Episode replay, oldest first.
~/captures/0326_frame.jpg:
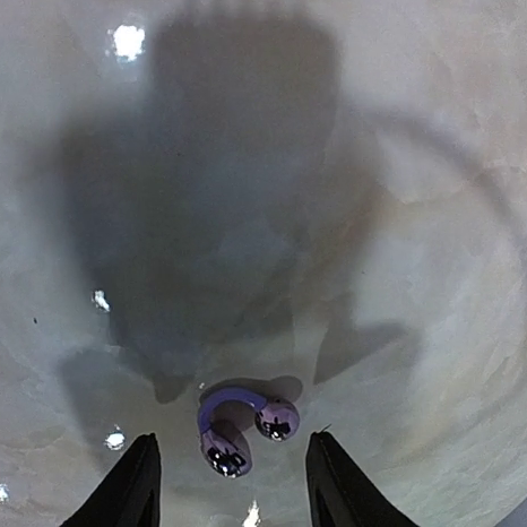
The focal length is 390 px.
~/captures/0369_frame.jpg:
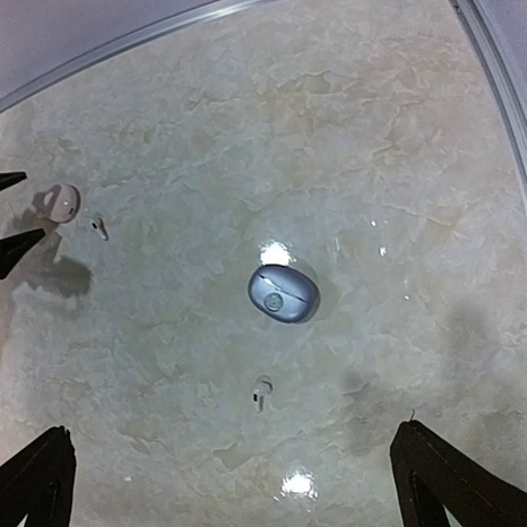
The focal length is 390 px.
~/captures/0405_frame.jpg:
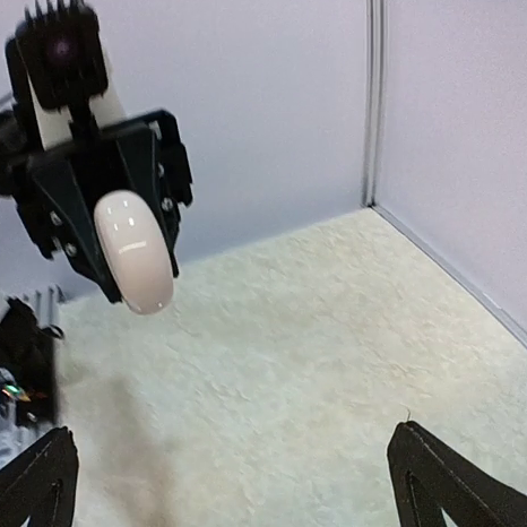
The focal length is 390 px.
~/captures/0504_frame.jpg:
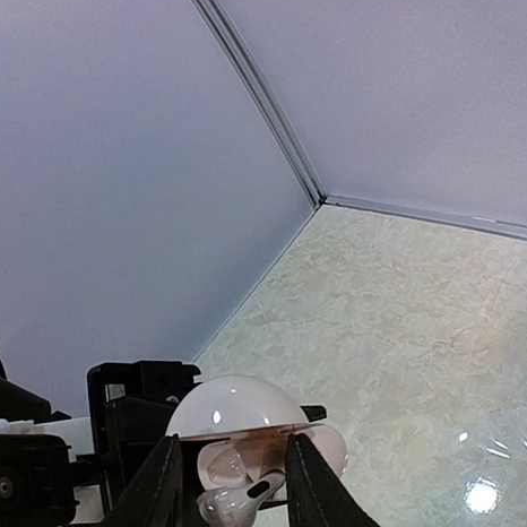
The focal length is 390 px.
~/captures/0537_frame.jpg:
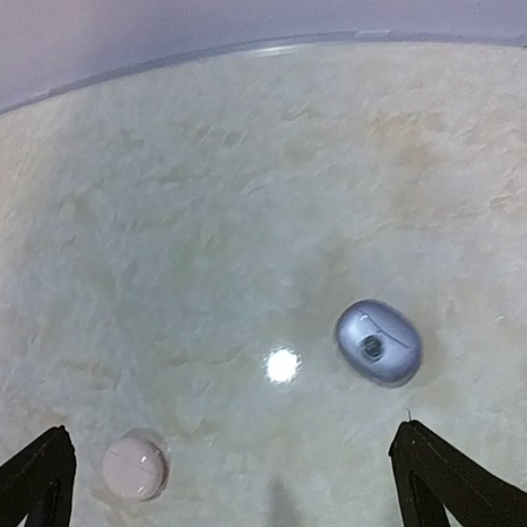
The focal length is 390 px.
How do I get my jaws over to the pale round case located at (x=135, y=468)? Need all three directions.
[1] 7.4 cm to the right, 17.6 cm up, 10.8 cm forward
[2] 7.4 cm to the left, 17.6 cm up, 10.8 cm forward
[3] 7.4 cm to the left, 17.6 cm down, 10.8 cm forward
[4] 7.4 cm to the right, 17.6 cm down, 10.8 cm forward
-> 3
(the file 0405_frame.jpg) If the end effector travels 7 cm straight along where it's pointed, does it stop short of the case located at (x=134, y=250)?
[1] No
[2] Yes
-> 1
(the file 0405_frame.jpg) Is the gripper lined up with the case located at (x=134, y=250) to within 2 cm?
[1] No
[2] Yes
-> 1
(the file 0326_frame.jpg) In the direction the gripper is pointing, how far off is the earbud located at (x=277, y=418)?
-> 1.2 cm
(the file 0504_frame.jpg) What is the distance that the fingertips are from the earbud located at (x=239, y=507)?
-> 1.9 cm
